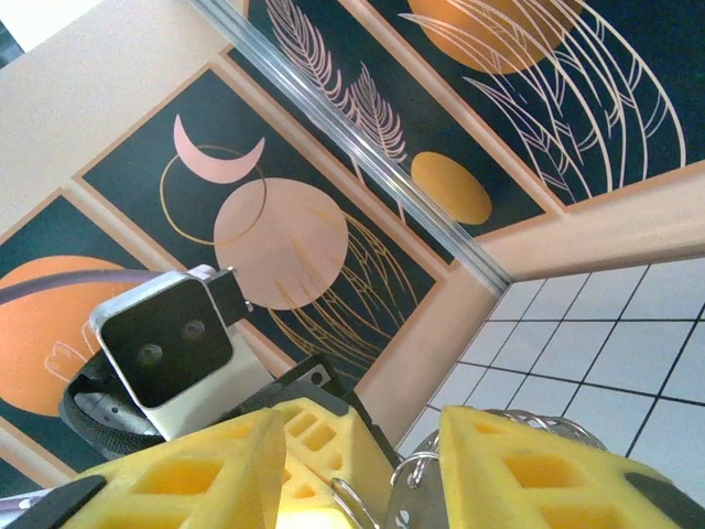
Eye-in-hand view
Question: The point at <267, 118> and the point at <188, 133>: distance, in centimeters? A rough figure will do.
Answer: 15

Question: What's the depth to the point at <351, 79>, in centimeters? A rough figure will do.
Answer: 75

Question: What is the direct line distance between the point at <422, 185> and the point at <351, 79>, in centimeters? A rough figure will do.
Answer: 24

Question: Report the depth value at the point at <328, 39>. In centimeters, please. A rough figure will do.
Answer: 71

